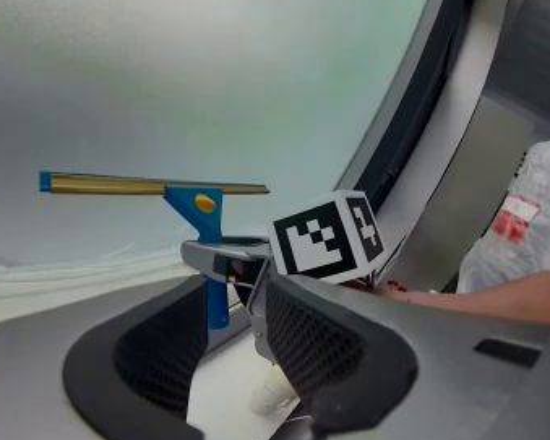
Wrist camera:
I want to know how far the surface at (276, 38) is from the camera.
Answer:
approximately 9.9 inches
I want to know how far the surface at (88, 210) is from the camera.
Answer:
approximately 8.3 inches
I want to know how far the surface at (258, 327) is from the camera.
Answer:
approximately 9.3 inches
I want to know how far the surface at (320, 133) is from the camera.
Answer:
approximately 20.4 inches
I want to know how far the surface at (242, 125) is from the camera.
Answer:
approximately 12.2 inches
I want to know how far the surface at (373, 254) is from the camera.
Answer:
approximately 7.8 inches
